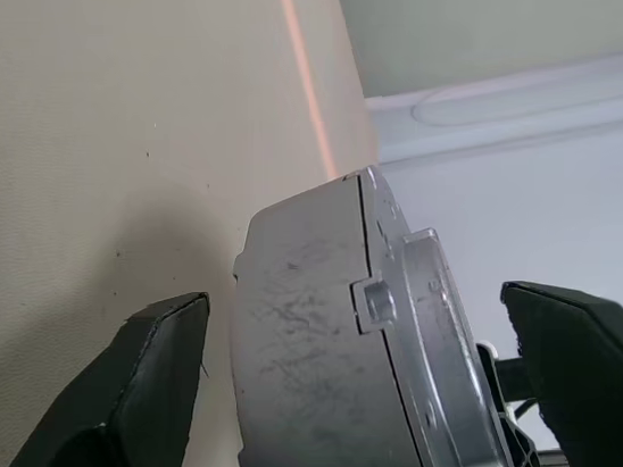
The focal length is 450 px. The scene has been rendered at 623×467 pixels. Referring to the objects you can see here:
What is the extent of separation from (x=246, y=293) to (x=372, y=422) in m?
0.036

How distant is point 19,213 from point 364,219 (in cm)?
7.4

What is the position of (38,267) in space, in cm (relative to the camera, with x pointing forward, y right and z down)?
(9.8, -6.1, 0.8)

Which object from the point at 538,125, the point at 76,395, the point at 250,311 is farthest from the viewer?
the point at 538,125

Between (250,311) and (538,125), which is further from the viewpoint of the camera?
(538,125)

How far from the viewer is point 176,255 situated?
0.148 m

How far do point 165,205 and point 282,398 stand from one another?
9.3 centimetres

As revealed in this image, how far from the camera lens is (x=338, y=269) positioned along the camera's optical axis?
3.31 inches

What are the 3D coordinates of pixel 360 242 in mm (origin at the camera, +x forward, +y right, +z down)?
(87, 10, 2)

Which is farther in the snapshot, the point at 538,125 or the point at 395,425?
the point at 538,125

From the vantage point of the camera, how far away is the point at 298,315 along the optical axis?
0.265 ft

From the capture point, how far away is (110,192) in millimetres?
124

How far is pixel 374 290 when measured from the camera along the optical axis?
3.09 inches

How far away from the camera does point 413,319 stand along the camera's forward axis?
8.0 centimetres

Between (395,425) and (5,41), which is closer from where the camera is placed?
(395,425)

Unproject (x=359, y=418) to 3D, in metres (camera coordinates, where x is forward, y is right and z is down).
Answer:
(0.070, 0.008, 0.030)

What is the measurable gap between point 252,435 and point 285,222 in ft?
0.149

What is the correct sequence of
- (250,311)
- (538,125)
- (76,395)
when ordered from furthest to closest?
1. (538,125)
2. (250,311)
3. (76,395)

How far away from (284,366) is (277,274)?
20 mm

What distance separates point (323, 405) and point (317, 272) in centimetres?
2.5

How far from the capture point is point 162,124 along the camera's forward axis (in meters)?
0.155

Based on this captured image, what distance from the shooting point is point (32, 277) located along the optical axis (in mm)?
96

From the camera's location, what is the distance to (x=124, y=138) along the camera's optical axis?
0.134 meters
